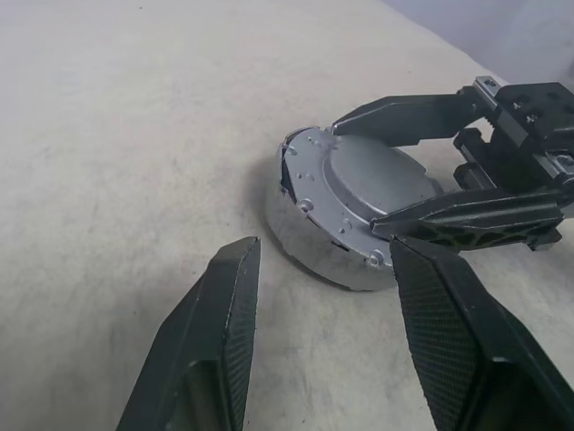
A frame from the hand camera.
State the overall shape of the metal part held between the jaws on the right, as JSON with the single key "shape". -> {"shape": "round"}
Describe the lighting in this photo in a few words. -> Soft, diffuse and slightly dim.
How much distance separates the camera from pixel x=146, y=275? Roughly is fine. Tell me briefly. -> Pixel x=146, y=275 sits about 5 inches away.
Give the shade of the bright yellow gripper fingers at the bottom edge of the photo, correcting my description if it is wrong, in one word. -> Black
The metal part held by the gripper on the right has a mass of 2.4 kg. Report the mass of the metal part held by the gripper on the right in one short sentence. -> The metal part has a mass of 2.4 kg.
